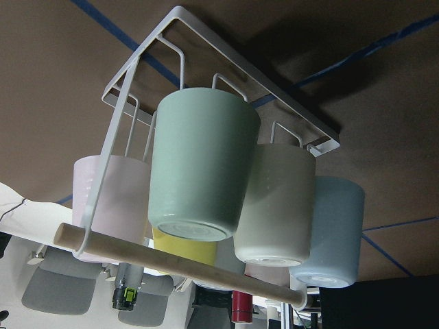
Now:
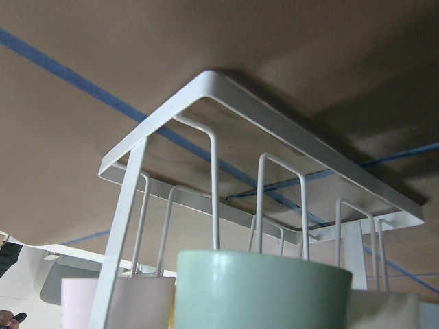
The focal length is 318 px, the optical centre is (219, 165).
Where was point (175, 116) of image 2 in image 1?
[157, 36]
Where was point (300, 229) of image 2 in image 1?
hidden
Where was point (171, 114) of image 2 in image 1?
[154, 35]
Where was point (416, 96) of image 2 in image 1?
[304, 27]
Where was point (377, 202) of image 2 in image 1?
[308, 131]
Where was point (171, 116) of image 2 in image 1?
[155, 36]
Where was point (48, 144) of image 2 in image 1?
[67, 74]
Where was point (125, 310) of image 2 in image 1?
[120, 176]
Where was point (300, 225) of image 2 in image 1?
hidden
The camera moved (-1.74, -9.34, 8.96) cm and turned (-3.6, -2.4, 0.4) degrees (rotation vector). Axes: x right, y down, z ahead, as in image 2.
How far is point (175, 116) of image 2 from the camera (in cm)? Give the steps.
Same point in image 1: (157, 36)
Lens distortion: small
Without the rotation = (157, 36) rotated by (3.6, 2.4, -0.4) degrees = (168, 14)
Parallax in y = 14 − 116 = -102 px
Pixels from centre = 14 − 165 = -151 px
Depth = (focal length × move down − pixels from centre × move ahead) / parallax = (318 × (-9.34) − (-151) × 8.96) / (-102) = (-2970.12 − (-1352.96)) / (-102) = -1617.16 / (-102) = 15.9 cm
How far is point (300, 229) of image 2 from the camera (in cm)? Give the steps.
Same point in image 1: hidden, so can't triangulate
Depth ≈ 34.1 cm
